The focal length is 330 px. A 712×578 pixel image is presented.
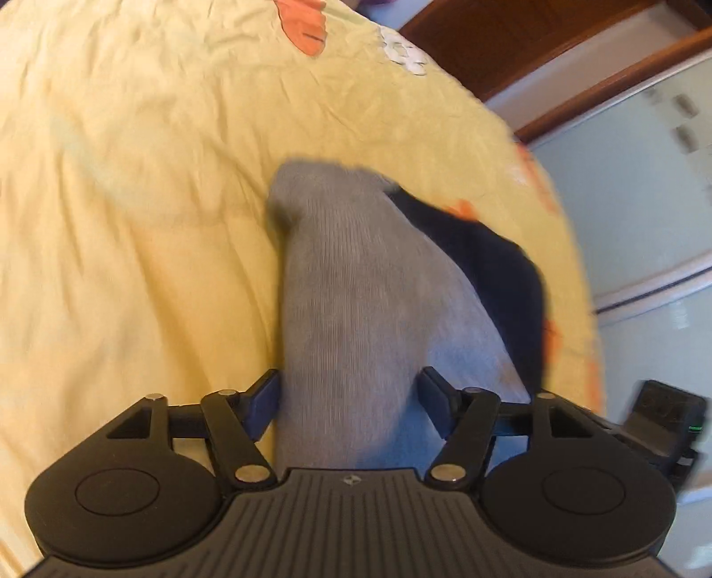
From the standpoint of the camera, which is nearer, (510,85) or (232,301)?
(232,301)

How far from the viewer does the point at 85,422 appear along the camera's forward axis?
9.0cm

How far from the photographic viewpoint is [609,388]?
0.794 metres

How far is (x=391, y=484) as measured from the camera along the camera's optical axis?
0.060 metres

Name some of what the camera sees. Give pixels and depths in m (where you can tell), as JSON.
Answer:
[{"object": "yellow flowered bedsheet", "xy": [133, 222], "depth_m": 0.123}, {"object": "small grey knitted garment", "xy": [356, 289]}]

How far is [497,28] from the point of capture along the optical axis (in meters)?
1.484

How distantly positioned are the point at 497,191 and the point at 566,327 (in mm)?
239

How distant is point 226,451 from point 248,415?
0.076 feet

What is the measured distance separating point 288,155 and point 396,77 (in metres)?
0.241

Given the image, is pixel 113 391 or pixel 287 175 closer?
pixel 113 391

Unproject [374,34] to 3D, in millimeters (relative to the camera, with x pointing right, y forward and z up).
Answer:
(32, 343, 352)

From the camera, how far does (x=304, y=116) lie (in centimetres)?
22.1

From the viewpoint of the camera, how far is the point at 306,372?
0.116 metres

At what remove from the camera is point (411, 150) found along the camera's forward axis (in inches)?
11.86

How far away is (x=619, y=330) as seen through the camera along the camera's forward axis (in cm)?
80.0

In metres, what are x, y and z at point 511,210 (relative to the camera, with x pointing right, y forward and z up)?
(0.227, 0.422, 0.122)

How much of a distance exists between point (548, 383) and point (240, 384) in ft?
1.186

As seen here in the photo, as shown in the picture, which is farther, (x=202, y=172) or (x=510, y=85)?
(x=510, y=85)
